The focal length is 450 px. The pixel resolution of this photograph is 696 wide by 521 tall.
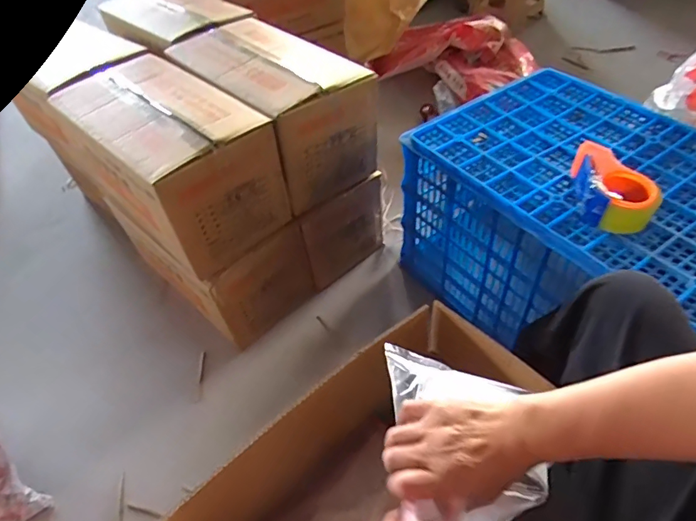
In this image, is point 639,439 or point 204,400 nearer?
point 639,439

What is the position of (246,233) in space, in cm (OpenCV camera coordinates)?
(-20.7, -5.6, 91.4)

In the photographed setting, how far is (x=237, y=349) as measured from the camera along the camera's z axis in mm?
1077

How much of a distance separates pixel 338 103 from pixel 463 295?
1.679ft

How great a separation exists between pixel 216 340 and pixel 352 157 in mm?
559

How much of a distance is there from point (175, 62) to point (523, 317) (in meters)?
0.945

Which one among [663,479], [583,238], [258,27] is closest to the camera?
[663,479]

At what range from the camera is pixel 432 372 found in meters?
0.511

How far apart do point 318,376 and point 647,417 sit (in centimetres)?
79.0

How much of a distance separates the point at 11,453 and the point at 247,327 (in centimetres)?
55.0

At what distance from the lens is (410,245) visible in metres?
1.148

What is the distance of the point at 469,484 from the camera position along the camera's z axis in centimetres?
37.5

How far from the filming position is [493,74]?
1597 millimetres

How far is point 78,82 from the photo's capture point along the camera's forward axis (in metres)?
0.941

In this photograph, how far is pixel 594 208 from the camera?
0.705 meters

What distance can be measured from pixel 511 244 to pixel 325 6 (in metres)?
1.246

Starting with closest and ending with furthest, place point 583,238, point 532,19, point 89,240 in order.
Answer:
point 583,238 → point 89,240 → point 532,19

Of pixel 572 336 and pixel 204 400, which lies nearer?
pixel 572 336

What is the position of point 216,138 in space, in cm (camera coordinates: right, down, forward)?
(-22.8, -21.1, 77.4)

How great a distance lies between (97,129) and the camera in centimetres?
83.4

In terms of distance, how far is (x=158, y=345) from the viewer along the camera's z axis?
114.9 centimetres

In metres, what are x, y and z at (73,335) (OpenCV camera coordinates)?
(-0.748, 0.206, 1.220)

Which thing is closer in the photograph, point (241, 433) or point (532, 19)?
point (241, 433)
